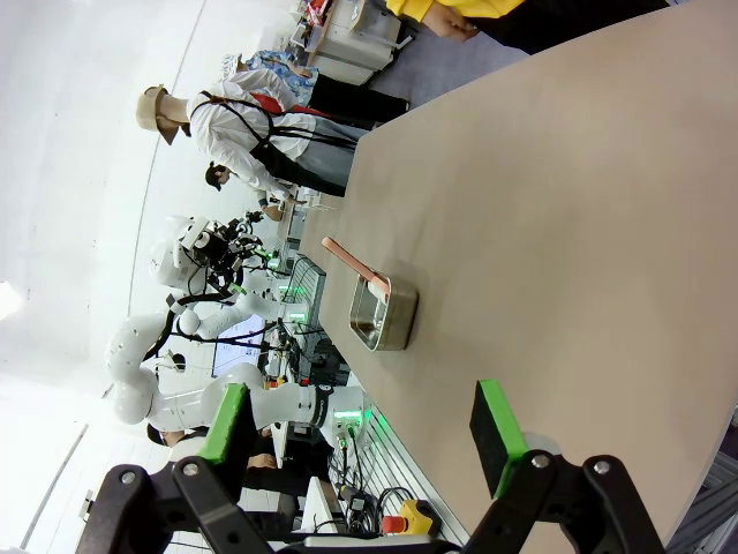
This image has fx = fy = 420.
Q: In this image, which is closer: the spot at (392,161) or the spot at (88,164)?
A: spot at (392,161)
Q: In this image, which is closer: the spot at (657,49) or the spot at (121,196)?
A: spot at (657,49)
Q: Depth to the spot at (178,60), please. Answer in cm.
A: 392
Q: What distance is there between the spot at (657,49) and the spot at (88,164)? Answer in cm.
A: 504
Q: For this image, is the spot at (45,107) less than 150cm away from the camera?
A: No.
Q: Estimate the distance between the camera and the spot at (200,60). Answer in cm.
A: 401
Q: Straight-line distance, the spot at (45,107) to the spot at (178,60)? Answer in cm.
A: 172
